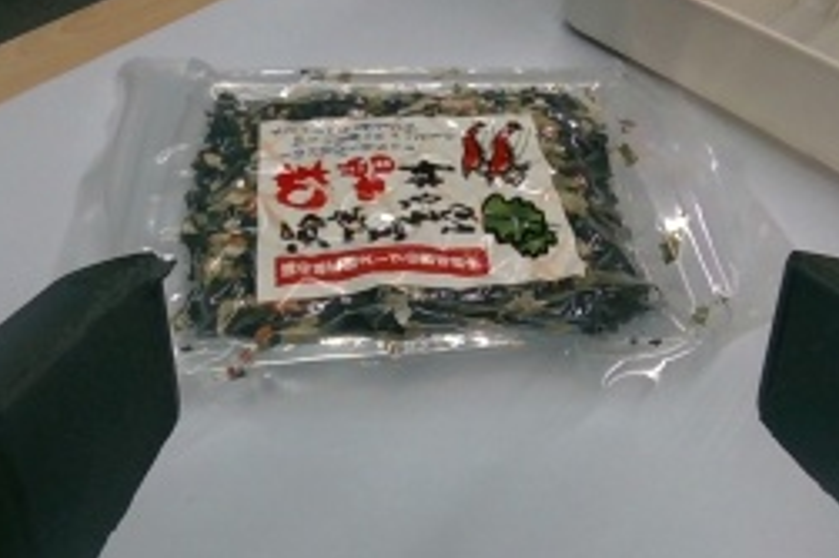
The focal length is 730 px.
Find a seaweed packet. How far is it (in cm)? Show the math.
Pixel: (396, 215)
Edge pixels: (81, 216), (760, 231)
Apparent size = √((760 − 81)² + (231 − 216)²) = 679 px
Actual size ≈ 26.9 cm
Depth = focal length × actual size / apparent size = 730 × 26.9 / 679 = 28.9 cm
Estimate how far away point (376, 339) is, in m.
0.245
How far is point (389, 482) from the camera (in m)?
0.231
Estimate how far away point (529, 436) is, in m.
0.244
